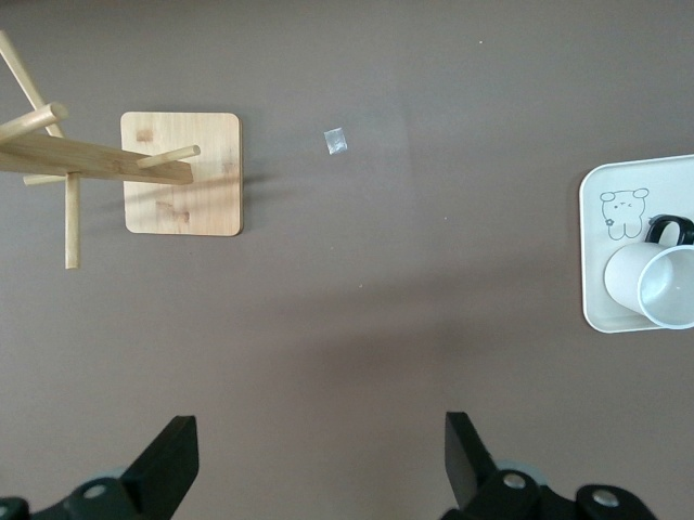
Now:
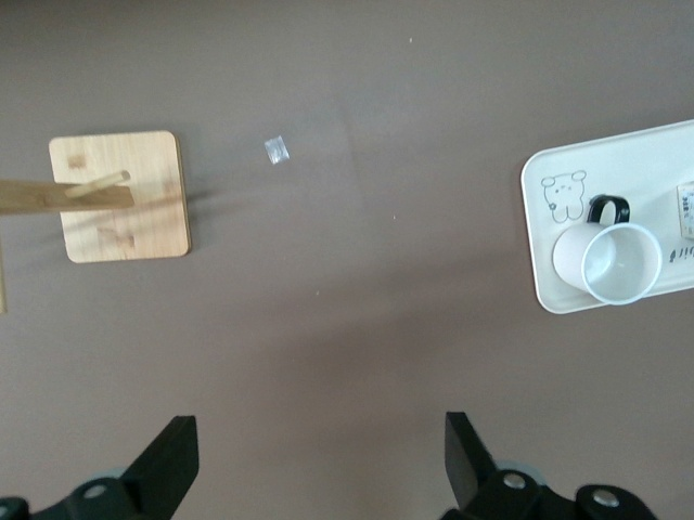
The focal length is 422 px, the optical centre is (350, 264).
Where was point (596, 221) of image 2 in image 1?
[656, 241]
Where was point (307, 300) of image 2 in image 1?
[349, 292]
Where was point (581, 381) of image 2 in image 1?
[621, 406]
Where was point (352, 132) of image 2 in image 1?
[412, 130]
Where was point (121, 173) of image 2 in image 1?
[193, 147]
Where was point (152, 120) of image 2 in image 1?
[219, 102]
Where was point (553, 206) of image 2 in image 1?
[610, 222]
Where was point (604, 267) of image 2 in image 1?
[659, 289]
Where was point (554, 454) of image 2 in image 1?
[585, 477]
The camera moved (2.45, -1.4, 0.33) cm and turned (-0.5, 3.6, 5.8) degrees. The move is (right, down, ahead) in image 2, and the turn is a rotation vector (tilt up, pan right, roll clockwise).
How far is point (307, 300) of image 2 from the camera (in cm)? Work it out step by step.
In image 1: (349, 292)
Lens distortion: small
Corrected for the turn = (349, 292) rotated by (0.5, -3.6, -5.8) degrees = (325, 290)
Parallax in x = 325 − 307 = 18 px
Pixels from centre = 325 − 350 = -25 px
Depth = (focal length × move right − pixels from centre × move ahead) / parallax = (422 × 2.45 − (-25) × 0.33) / 18 = (1033.9 − (-8.25)) / 18 = 1042.15 / 18 = 57.9 cm
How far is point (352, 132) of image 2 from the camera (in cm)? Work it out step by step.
In image 1: (412, 130)
Lens distortion: small
Corrected for the turn = (412, 130) rotated by (0.5, -3.6, -5.8) degrees = (371, 123)
Parallax in x = 371 − 352 = 19 px
Pixels from centre = 371 − 350 = 21 px
Depth = (focal length × move right − pixels from centre × move ahead) / parallax = (422 × 2.45 − 21 × 0.33) / 19 = (1033.9 − 6.93) / 19 = 1026.97 / 19 = 54.1 cm
